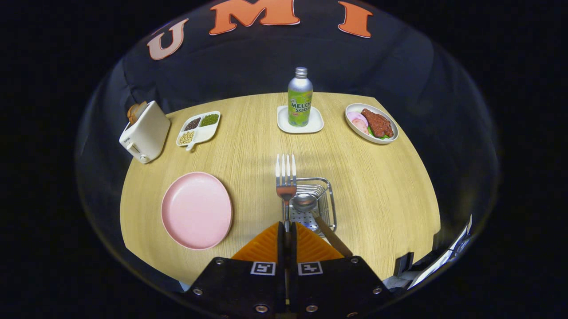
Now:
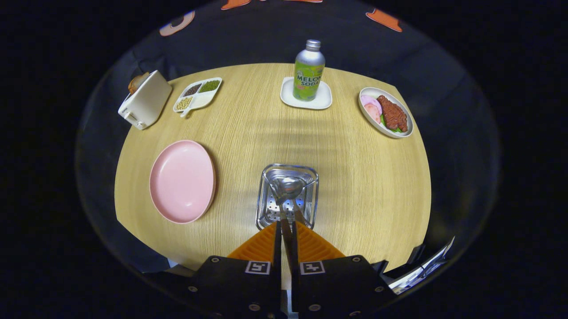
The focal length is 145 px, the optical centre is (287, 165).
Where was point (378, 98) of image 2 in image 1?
[362, 112]
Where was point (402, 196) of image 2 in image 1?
[405, 192]
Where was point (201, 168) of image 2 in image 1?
[216, 195]
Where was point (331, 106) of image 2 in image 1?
[324, 128]
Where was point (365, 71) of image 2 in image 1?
[345, 90]
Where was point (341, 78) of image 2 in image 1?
[327, 100]
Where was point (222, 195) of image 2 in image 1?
[240, 220]
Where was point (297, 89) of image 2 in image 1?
[292, 116]
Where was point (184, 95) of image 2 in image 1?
[185, 129]
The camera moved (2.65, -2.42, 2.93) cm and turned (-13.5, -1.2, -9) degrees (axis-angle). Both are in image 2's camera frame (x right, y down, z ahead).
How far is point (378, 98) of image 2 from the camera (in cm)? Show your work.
Match in image 1: (362, 112)
Lens distortion: too large to triangulate
Depth by eye ≈ 33.0 cm
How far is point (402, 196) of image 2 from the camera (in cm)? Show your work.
Match in image 1: (405, 192)
Lens distortion: too large to triangulate
Depth by eye ≈ 26.7 cm
